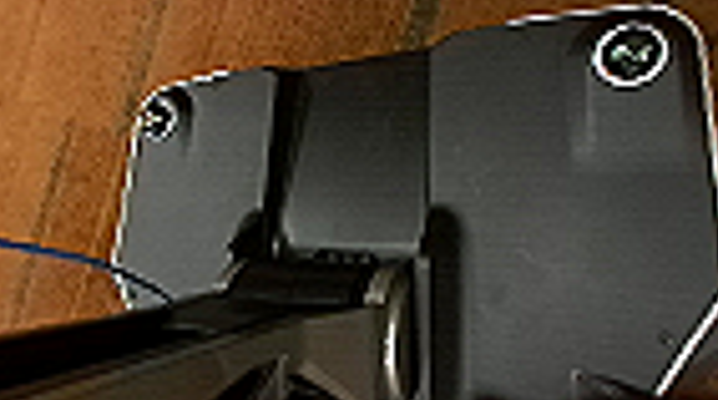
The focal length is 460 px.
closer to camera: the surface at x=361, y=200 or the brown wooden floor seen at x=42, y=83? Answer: the surface at x=361, y=200
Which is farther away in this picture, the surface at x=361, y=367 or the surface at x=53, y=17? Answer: the surface at x=53, y=17
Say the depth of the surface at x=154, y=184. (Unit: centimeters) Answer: 59.0 centimeters
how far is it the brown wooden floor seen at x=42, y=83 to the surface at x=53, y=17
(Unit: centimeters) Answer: 17.1 centimeters
